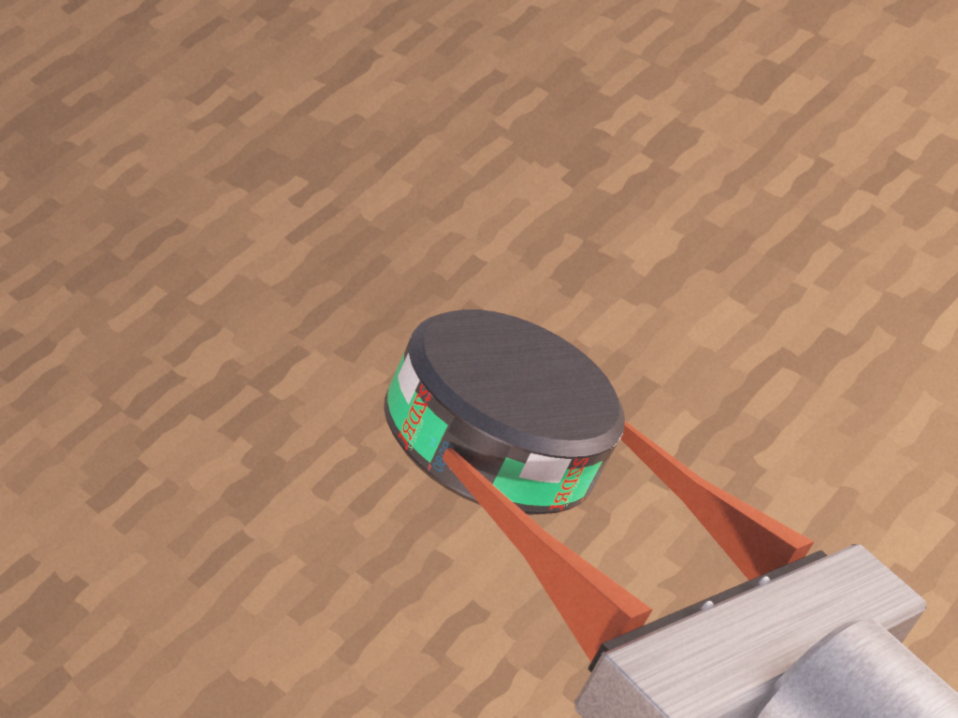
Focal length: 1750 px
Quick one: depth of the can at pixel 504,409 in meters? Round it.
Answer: 0.6
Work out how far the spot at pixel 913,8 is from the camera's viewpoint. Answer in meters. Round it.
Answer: 2.7
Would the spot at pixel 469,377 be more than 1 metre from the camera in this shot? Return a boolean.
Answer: false
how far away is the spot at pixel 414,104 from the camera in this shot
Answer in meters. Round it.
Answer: 2.6
